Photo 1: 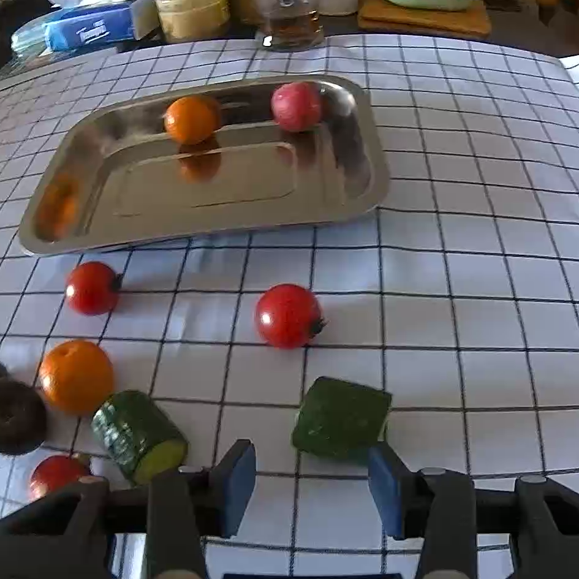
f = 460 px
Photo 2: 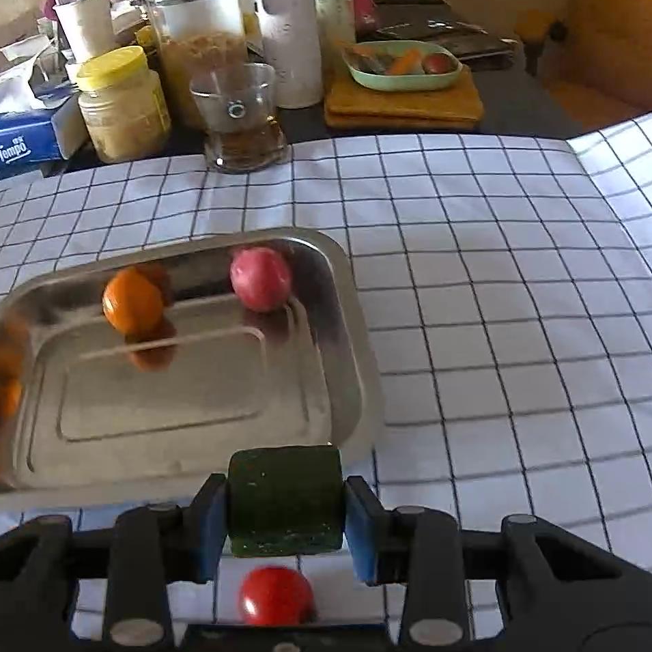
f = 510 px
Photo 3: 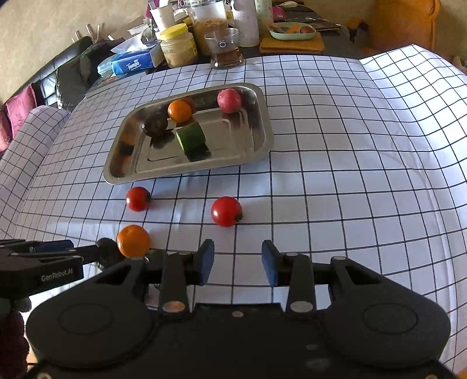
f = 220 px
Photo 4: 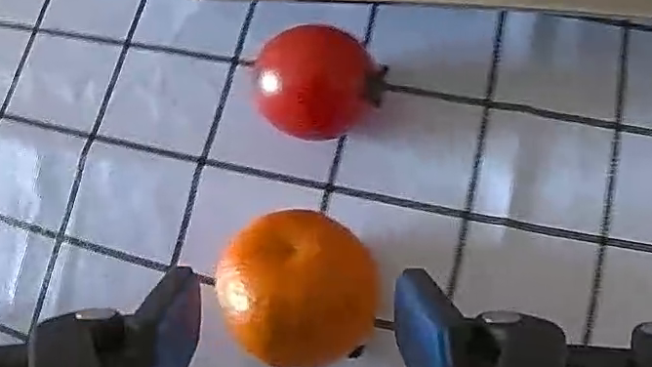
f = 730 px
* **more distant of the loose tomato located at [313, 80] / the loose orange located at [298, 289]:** loose tomato
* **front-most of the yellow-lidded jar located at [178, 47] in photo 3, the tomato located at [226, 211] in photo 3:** tomato
